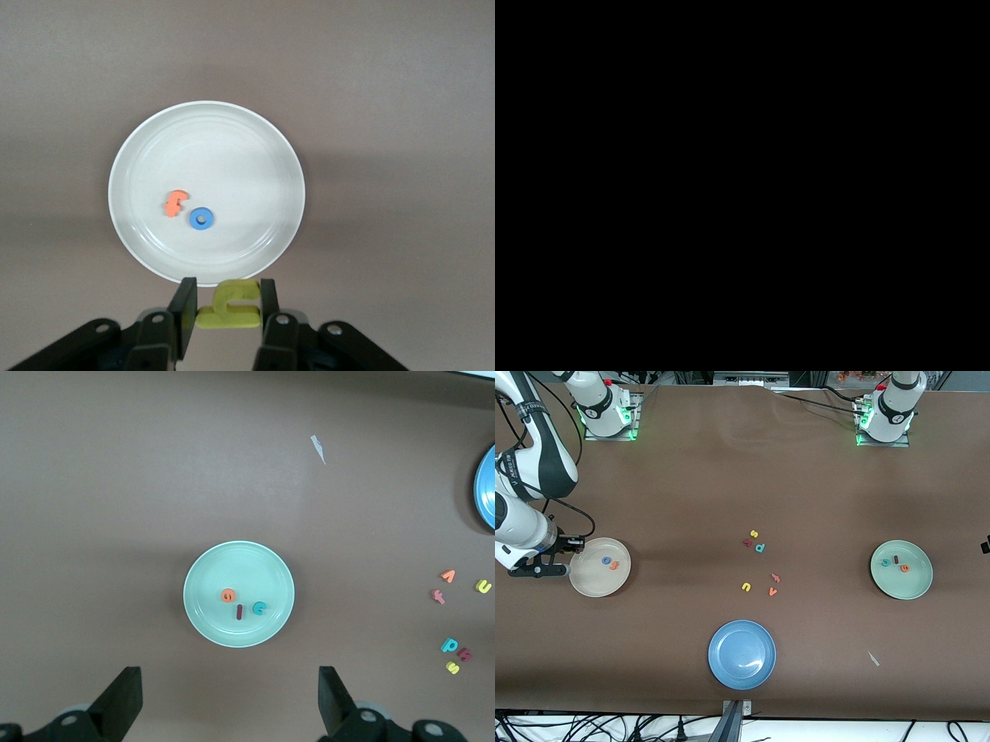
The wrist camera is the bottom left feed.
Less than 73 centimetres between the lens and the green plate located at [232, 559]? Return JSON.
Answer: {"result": true}
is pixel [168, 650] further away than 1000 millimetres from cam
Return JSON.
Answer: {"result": false}
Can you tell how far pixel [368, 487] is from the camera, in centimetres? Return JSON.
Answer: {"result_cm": 54.8}
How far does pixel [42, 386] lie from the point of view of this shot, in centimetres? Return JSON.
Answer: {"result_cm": 47.4}
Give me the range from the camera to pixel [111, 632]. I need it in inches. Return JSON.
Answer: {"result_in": 21.7}
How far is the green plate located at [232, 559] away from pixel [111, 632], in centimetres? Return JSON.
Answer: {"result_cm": 26.2}
